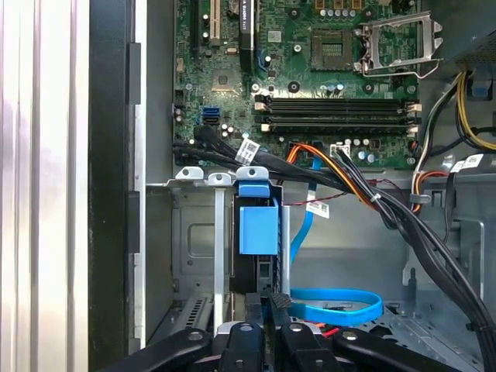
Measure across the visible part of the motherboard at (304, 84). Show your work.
Physical size ≈ 24.3 cm
Edge pixels: (175, 84), (416, 84)
Apparent size = 416 - 175 = 241 px
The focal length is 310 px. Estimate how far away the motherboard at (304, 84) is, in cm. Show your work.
Distance = focal length · physical size / apparent size = 310 · 24.3 / 241 = 31.3 cm
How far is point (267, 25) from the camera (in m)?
0.310
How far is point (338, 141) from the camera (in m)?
0.300
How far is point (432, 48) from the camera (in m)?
0.281
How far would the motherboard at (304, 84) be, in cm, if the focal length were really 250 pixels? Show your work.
Distance = focal length · physical size / apparent size = 250 · 24.3 / 241 = 25.2 cm
